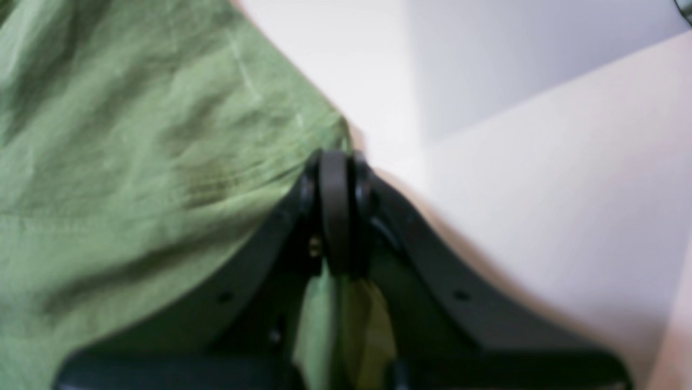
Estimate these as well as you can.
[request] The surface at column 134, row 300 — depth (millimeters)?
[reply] About 112 millimetres.
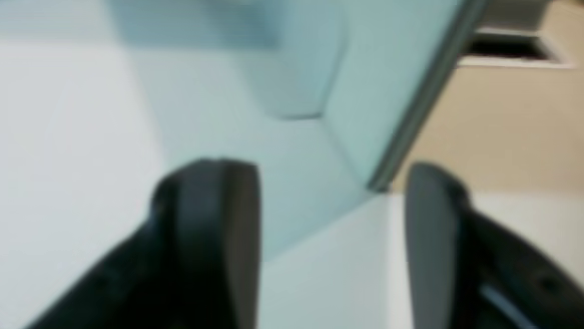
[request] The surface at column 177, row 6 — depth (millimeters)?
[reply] About 615 millimetres.
